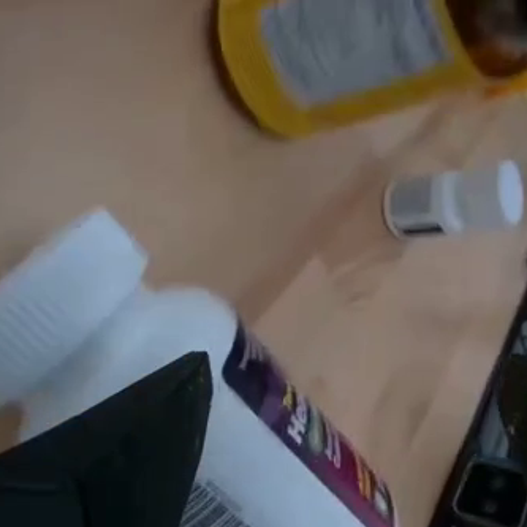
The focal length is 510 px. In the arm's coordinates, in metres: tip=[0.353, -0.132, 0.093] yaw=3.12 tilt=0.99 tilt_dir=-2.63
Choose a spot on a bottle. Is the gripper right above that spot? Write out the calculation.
Bottle: pixel (334, 62)
Spot straight below the gripper: (106, 365)
Offset right in the picture ≈ 0.044 m
Offset up in the picture ≈ 0.103 m
Picture right, in the arm's axes = (cos(yaw), sin(yaw)) = (cos(3.12), sin(3.12)) = (-1.000, 0.022)
Picture up, in the arm's axes = (-sin(yaw), cos(yaw)) = (-0.022, -1.000)
Move = offset right · picture right + offset up · picture up = 0.044 · (-1.000, 0.022) + 0.103 · (-0.022, -1.000) = (-0.046, -0.102) m
Target = tip + move = (0.353, -0.132) + (-0.046, -0.102) = (0.307, -0.234) m
Distance to move = √((-0.046)² + (-0.102)²) = 0.112 m
Lined up (within 0.02 m)? 0.112 ≥ 0.02, so no
